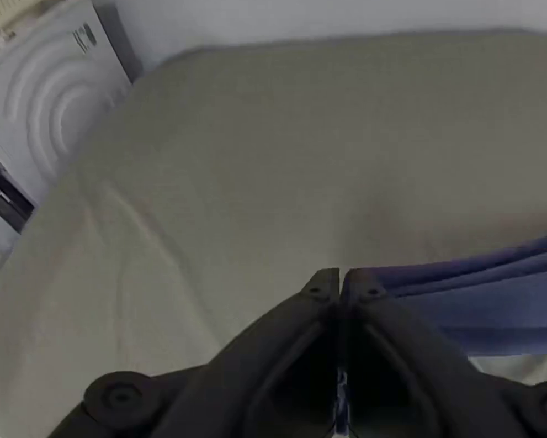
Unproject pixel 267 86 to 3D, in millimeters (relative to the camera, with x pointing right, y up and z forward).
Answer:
(-20, 283, 641)

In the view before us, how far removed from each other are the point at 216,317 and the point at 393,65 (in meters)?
0.580

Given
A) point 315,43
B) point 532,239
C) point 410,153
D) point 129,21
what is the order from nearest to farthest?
point 532,239 < point 410,153 < point 315,43 < point 129,21

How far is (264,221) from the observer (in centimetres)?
42.2

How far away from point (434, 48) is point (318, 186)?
479 millimetres

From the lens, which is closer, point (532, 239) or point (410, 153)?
point (532, 239)

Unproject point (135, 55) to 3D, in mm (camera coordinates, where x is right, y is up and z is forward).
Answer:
(-579, 595, 1064)

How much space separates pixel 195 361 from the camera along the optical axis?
34.2 centimetres

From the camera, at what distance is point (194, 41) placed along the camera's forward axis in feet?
3.093

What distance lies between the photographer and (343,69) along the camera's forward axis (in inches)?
24.02

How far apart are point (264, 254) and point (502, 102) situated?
1.528 ft

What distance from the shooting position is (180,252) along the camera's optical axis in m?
0.437

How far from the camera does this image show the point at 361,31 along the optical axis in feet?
2.467

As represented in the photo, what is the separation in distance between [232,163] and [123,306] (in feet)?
0.918

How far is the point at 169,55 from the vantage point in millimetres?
1009

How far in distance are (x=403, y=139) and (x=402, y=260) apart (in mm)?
206

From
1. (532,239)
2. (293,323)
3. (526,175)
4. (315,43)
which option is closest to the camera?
(293,323)

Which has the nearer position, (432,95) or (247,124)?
(432,95)

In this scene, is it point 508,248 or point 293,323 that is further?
point 508,248

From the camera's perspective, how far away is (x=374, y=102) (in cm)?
50.9

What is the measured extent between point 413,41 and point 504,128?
38.4 cm

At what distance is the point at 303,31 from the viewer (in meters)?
0.808

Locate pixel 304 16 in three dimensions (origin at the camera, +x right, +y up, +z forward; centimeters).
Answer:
(6.9, 57.4, 76.4)
